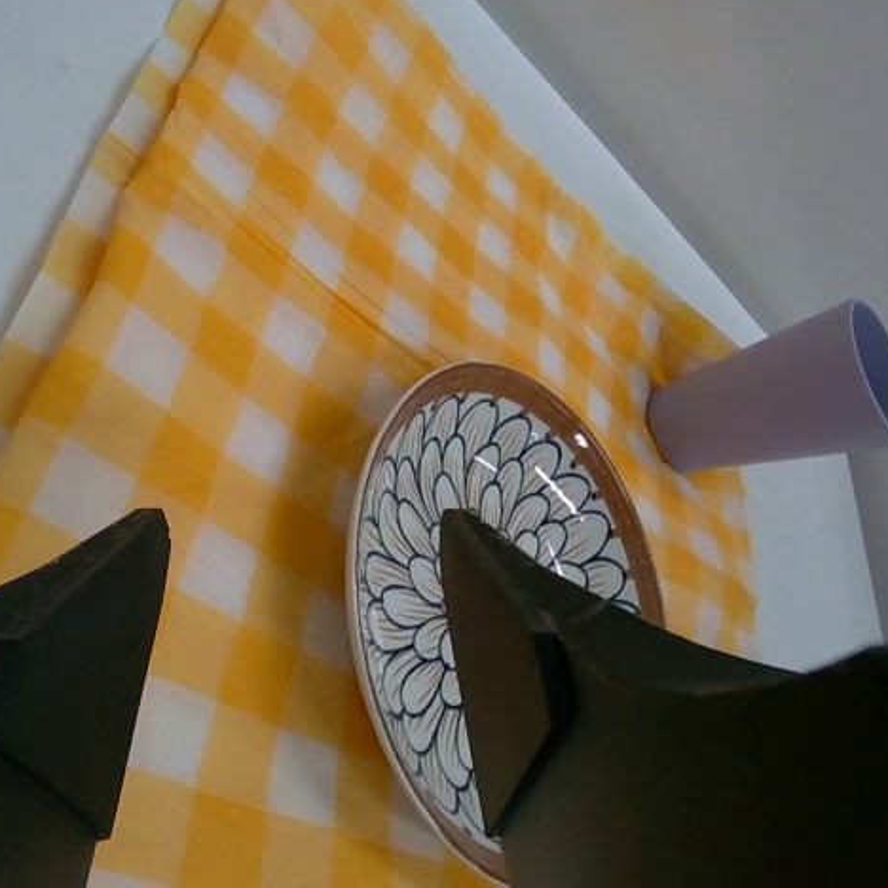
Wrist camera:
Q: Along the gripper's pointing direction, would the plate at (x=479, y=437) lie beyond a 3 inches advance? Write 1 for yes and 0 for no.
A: 1
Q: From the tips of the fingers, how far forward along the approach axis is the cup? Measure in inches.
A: Approximately 7.7 inches.
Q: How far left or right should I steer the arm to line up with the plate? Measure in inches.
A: Right: 2.7 inches.
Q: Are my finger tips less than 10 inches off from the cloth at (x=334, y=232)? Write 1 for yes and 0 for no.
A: 1
